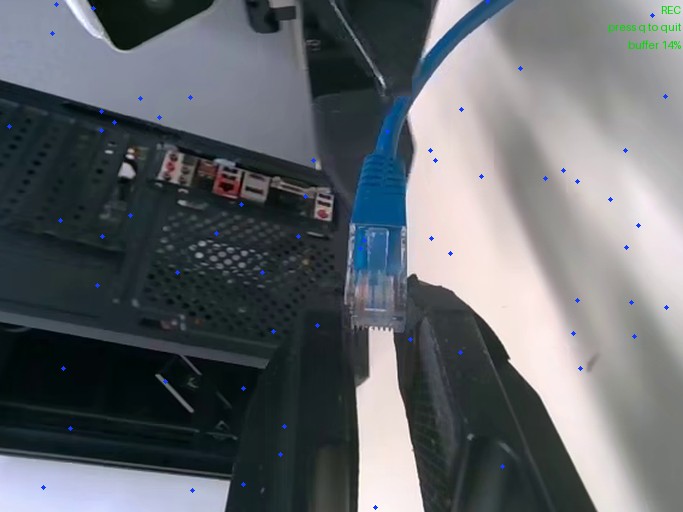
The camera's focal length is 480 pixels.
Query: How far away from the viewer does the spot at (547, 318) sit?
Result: I'd say 16.6 cm.
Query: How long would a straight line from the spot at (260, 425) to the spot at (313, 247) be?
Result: The distance is about 31.9 cm.
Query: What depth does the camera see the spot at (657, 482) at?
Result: Close to 12.0 cm.
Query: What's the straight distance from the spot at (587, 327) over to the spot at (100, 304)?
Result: Around 27.1 cm.
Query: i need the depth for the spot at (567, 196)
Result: Estimated at 16.3 cm.
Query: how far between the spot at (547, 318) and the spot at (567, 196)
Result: Approximately 4.3 cm.
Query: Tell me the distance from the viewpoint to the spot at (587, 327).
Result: I'd estimate 14.9 cm.
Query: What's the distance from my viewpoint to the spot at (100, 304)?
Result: About 29.6 cm from the camera.
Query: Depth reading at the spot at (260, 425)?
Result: It's about 6.4 cm away.
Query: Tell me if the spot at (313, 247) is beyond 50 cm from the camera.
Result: no
